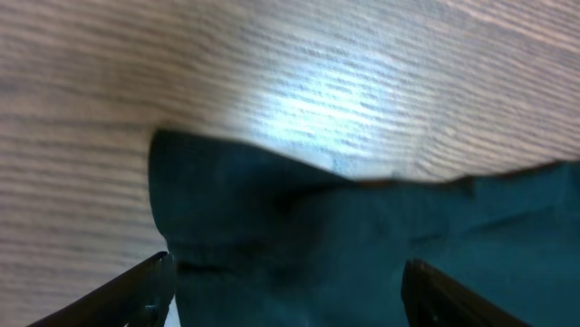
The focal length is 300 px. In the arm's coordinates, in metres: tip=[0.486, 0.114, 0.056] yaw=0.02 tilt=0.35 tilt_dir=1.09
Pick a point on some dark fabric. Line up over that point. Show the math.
Dark fabric: at (293, 241)
Going straight down, the gripper lands at: (268, 211)
Gap right in the image ≈ 0.013 m
Gap up in the image ≈ -0.018 m
Image right, in the arm's axes = (cos(yaw), sin(yaw)) = (cos(0.02), sin(0.02)) = (1.000, 0.020)
Image up, in the arm's axes = (-sin(yaw), cos(yaw)) = (-0.020, 1.000)
Move = gap right * image right + gap up * image up = 0.013 * (1.000, 0.020) + (-0.018) * (-0.020, 1.000) = (0.013, -0.018) m
New position = tip + move = (0.486, 0.114) + (0.013, -0.018) = (0.499, 0.096) m
Distance to move = sqrt(0.013^2 + (-0.018)^2) = 0.022 m
Lined up to begin with (within 0.02 m)? 0.022 >= 0.02, so no
